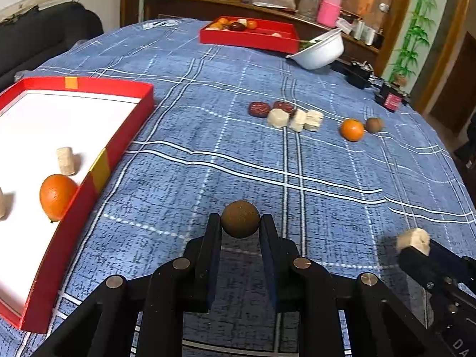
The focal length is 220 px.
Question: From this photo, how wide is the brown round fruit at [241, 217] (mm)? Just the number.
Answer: 21

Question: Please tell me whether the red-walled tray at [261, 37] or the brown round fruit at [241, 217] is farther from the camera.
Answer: red-walled tray

